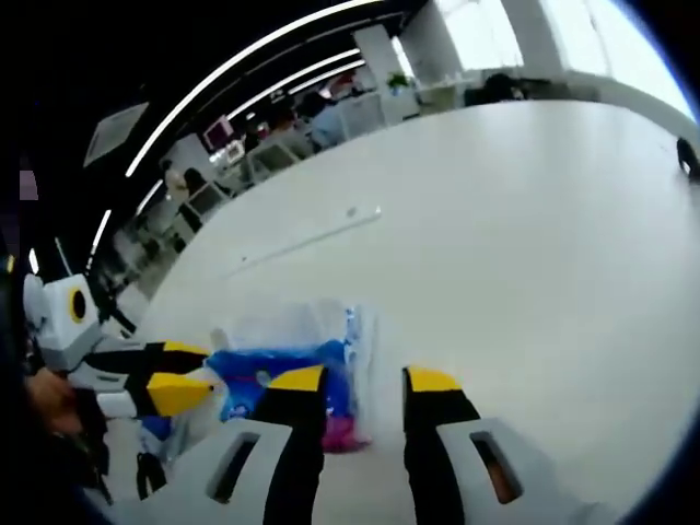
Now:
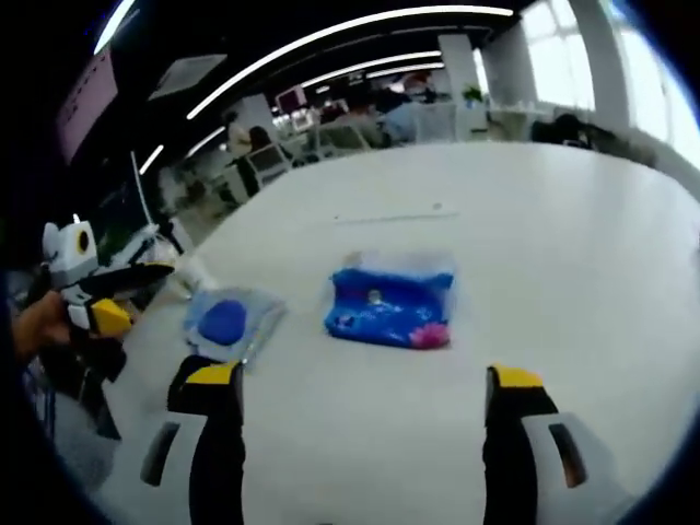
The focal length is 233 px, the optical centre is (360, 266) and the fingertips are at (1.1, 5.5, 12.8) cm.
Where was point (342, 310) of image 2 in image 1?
[236, 398]
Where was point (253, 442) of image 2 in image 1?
out of view
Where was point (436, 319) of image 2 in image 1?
[343, 408]
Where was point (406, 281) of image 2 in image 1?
[290, 357]
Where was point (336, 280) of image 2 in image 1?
[214, 366]
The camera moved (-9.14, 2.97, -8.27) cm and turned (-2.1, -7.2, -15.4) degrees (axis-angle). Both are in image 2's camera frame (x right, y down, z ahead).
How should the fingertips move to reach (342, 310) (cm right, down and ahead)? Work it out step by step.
Same point in image 1: (236, 398)
Lens distortion: too large to triangulate
Estimated depth ≈ 25.5 cm
Right of the camera = (x - centre x) · depth / focal length = (342 - 360) · 25.5 / 233 = -2.0 cm
Down from the camera = (y - centre y) · depth / focal length = (310 - 266) · 25.5 / 233 = 4.8 cm
Offset = (right, down, depth) - fingertips = (-2.0, 4.8, 25.5) - (1.1, 5.5, 12.8) = (-3.1, -0.7, 12.7) cm
Between the fingers? no
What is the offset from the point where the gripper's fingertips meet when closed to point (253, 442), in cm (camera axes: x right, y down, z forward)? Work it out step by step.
Same point in image 1: out of view, so can't triangulate
Estimated depth ≈ 16.0 cm
Right of the camera ≈ -10.4 cm
Down from the camera ≈ 17.1 cm
Offset = (right, down, depth) - fingertips = (-10.4, 17.1, 16.0) - (1.1, 5.5, 12.8) = (-11.5, 11.6, 3.2) cm
Between the fingers? no
